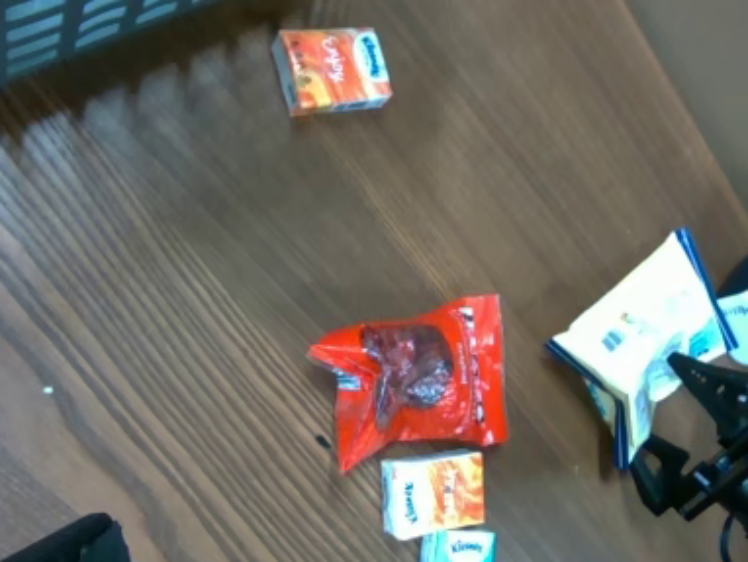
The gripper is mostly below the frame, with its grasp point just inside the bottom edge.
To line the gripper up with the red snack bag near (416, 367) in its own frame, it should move 1 in left and 6 in down.
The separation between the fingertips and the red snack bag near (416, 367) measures 13 in.
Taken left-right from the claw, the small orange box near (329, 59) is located 3 in left.
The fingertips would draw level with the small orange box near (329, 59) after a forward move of 16 in.
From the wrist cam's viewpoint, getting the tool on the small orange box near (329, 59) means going up.
